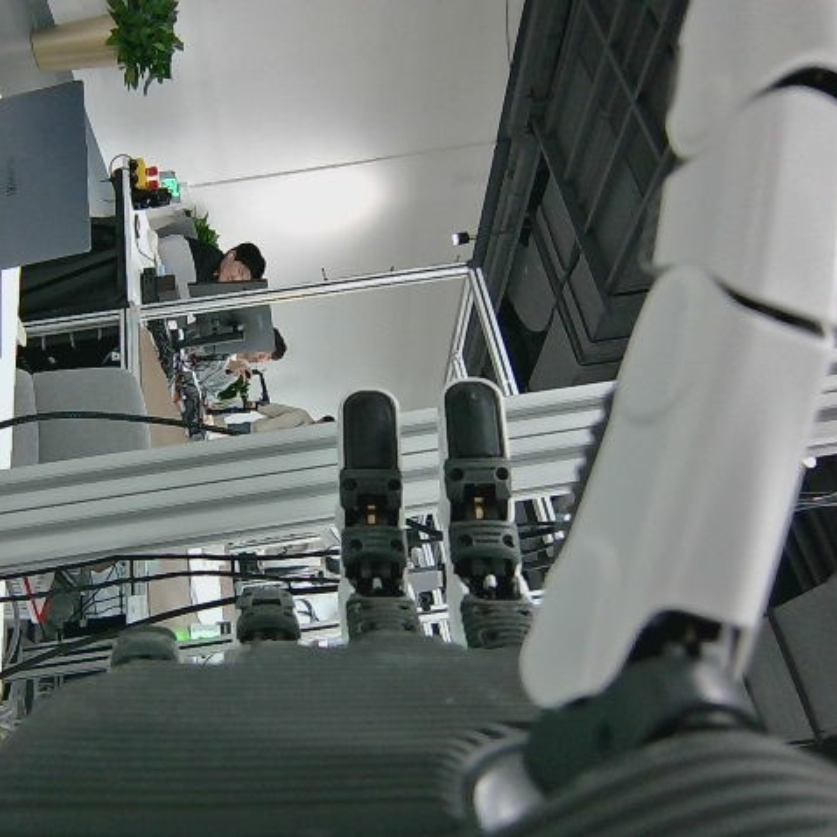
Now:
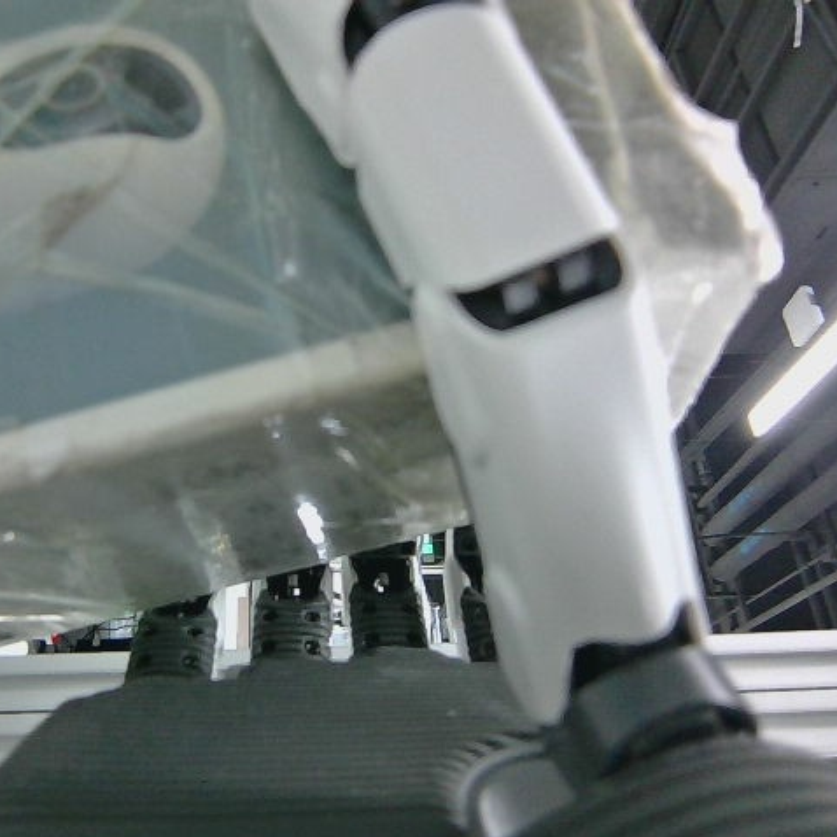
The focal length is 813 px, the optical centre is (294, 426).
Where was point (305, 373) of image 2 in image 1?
out of view
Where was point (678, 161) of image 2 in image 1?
out of view
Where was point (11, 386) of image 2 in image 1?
out of view
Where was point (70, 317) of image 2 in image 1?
out of view
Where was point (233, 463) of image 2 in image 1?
out of view
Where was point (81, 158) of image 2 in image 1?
out of view
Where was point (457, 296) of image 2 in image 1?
moved
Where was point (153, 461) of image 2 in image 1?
out of view
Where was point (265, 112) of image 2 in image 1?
out of view
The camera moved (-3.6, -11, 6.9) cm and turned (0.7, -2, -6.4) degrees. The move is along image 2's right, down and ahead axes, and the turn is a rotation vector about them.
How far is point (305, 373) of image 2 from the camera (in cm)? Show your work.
In image 1: out of view, so can't triangulate
Depth by eye ≈ 9.7 cm
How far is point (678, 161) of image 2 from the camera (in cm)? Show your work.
In image 1: out of view, so can't triangulate
Depth by eye ≈ 10.1 cm
